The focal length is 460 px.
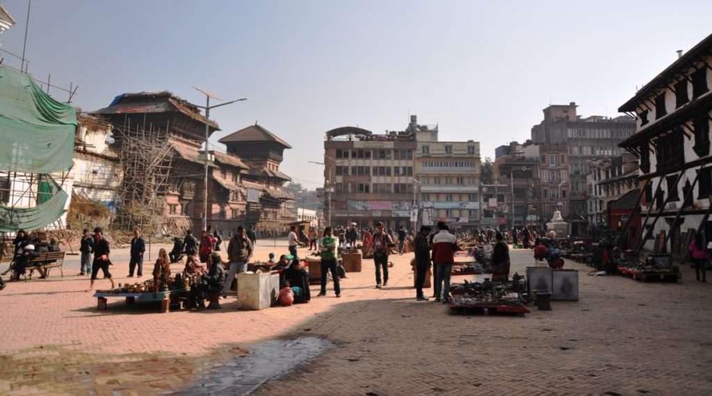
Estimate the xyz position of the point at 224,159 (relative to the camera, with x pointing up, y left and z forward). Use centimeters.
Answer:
(466, 1582, 5506)

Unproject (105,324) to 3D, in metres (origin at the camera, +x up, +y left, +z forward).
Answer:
(-2.37, 4.71, 8.56)

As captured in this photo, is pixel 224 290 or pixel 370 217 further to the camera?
pixel 370 217

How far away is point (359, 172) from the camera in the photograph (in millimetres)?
70625

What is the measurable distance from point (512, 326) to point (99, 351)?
266 inches

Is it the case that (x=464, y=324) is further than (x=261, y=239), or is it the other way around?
(x=261, y=239)

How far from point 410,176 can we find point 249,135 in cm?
2564

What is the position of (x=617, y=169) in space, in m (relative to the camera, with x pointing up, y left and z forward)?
(3.58, -32.46, 56.56)

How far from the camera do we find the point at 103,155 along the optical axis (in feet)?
127

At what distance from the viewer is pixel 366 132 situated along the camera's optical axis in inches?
2884

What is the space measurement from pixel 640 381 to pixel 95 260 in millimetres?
12841

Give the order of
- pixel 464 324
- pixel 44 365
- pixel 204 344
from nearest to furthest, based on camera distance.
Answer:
pixel 44 365 → pixel 204 344 → pixel 464 324

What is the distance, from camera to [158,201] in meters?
43.2

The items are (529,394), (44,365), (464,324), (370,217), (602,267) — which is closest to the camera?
(529,394)

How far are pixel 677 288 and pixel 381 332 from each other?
10.7 metres

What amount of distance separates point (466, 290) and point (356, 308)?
268 centimetres

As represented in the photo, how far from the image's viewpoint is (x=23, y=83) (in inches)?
995

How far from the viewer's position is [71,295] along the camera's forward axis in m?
12.0

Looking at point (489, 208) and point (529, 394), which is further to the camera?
point (489, 208)

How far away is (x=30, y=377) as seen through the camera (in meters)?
5.41

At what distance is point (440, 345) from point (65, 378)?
4.97 metres

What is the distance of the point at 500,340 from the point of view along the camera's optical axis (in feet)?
23.8

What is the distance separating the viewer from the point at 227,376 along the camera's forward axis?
552 cm
